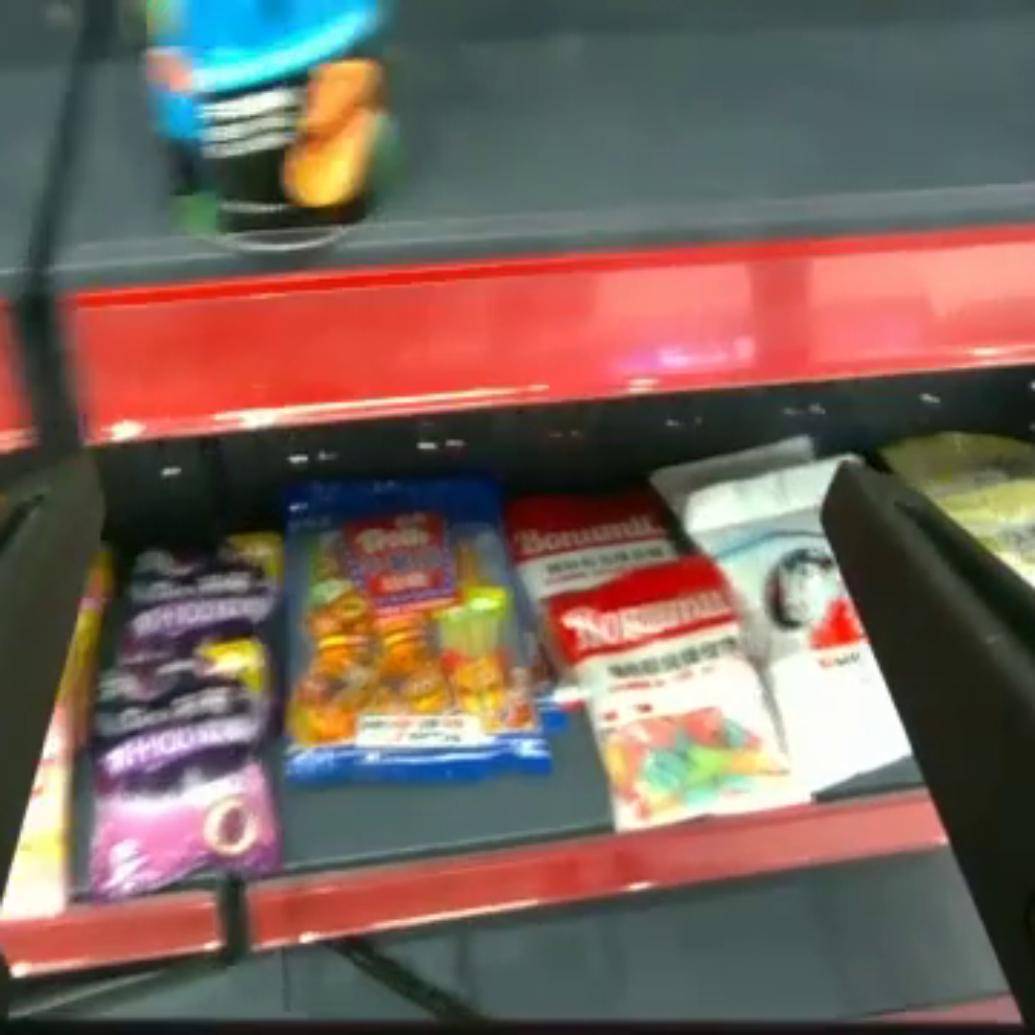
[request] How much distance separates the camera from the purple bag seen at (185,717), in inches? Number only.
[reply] 23.1
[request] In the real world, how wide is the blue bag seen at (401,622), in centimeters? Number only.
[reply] 15.9
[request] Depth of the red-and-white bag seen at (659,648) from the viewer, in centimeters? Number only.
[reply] 60.4
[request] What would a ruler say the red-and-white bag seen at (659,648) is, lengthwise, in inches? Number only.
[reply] 6.3
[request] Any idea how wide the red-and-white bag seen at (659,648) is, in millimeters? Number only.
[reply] 112
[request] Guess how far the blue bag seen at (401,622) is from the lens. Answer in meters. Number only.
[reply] 0.614
